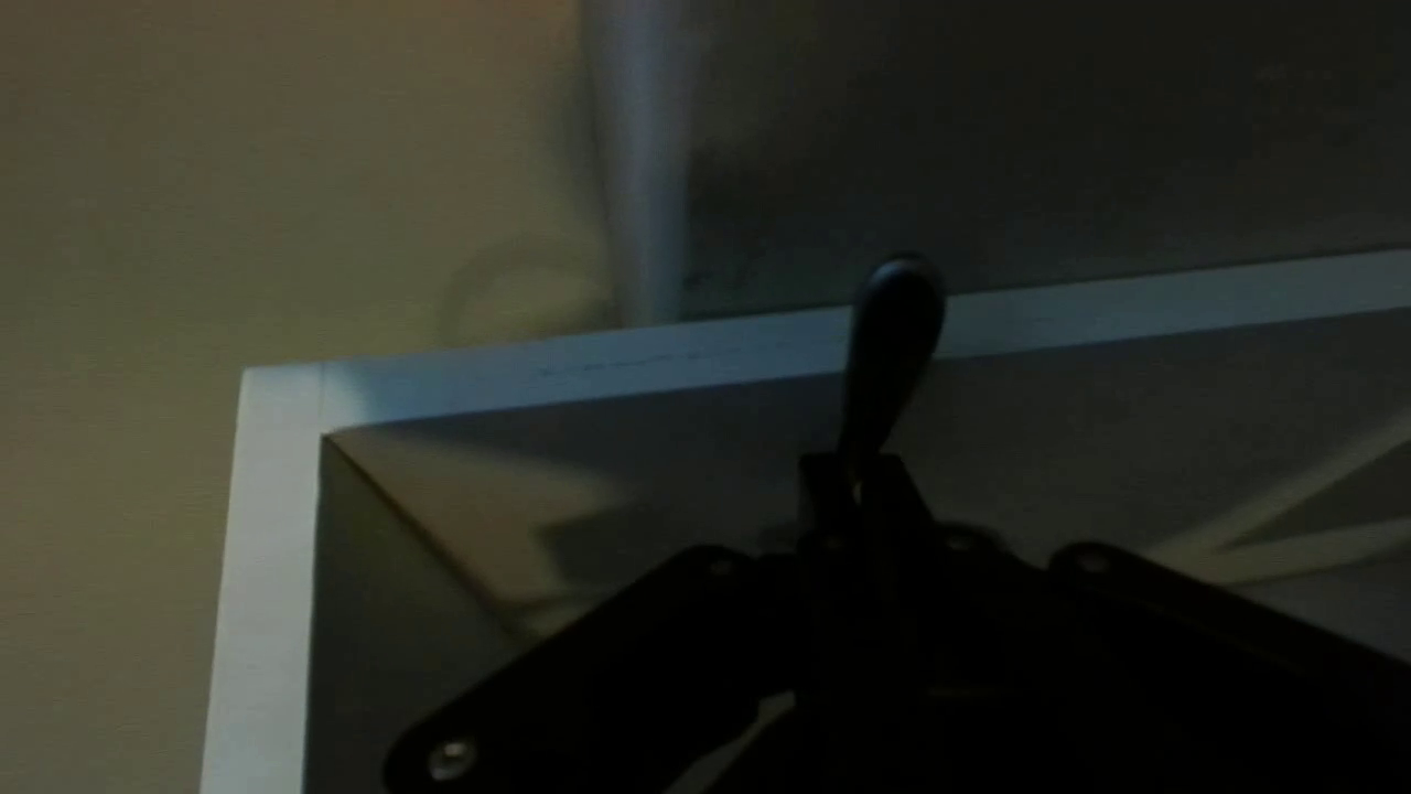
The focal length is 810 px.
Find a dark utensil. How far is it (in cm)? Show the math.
Position in the image: (897, 313)
Endpoints: (847, 364), (920, 379)
Size in the image = sqrt((920 - 847)^2 + (379 - 364)^2) = 75 px
True size: about 1.1 cm
Distance from the camera = focal length * true size / size in the image = 810 * 1.1 / 75 = 11.9 cm
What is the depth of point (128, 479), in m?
0.428
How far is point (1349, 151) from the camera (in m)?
0.130
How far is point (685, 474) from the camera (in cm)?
17.4
